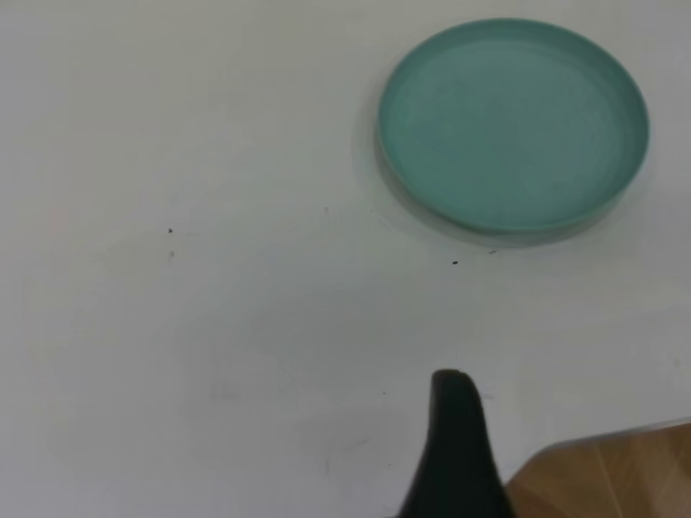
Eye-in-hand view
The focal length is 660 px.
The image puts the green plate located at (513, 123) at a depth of 51.5 cm.
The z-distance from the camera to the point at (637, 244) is 46.5 cm.
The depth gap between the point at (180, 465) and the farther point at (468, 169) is 8.4 cm.
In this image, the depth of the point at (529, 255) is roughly 46.7 cm.
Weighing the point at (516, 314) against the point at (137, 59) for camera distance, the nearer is the point at (516, 314).
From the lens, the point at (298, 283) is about 46.7 cm away.
